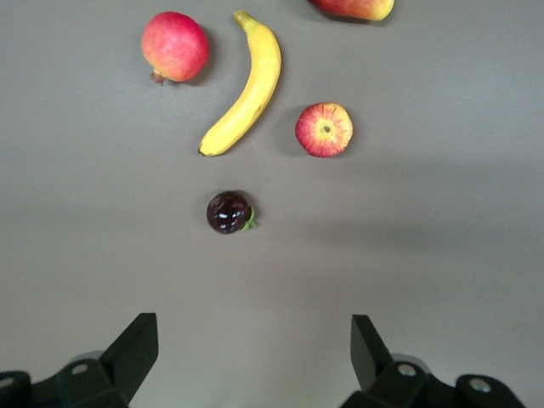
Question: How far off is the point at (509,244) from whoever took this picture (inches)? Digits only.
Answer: 19.1

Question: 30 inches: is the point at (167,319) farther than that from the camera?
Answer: No

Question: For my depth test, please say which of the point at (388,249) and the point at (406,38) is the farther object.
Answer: point at (388,249)

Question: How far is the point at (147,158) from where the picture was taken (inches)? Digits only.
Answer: 19.2

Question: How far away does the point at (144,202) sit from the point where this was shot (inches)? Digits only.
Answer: 19.8

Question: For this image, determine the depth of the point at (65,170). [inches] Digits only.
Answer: 19.6

